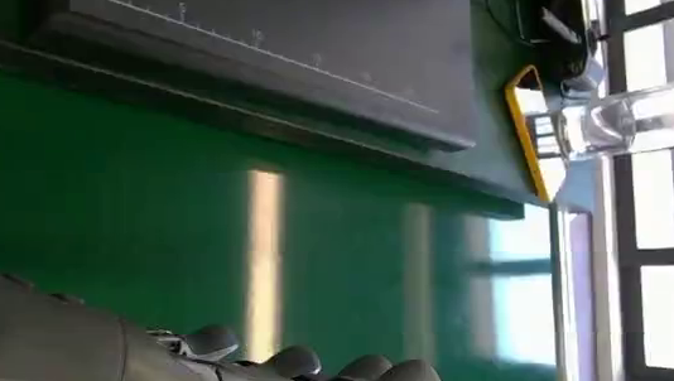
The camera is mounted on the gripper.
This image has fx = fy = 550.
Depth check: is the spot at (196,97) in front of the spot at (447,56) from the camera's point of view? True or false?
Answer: True
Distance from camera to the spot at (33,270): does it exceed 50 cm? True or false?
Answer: False
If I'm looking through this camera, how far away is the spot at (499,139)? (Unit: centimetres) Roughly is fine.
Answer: The camera's distance to the spot at (499,139) comes out to 62 cm.
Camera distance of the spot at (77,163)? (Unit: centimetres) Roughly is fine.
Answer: Along the camera's viewing axis, the spot at (77,163) is 32 cm out.
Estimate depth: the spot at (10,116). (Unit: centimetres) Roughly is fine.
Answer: The range from the camera to the spot at (10,116) is 29 cm.
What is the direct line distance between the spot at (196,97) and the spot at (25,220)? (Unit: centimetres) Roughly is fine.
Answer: Going straight from the spot at (196,97) to the spot at (25,220) covers 12 cm.
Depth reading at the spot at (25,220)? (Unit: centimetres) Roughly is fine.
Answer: In this image, the depth of the spot at (25,220) is roughly 29 cm.
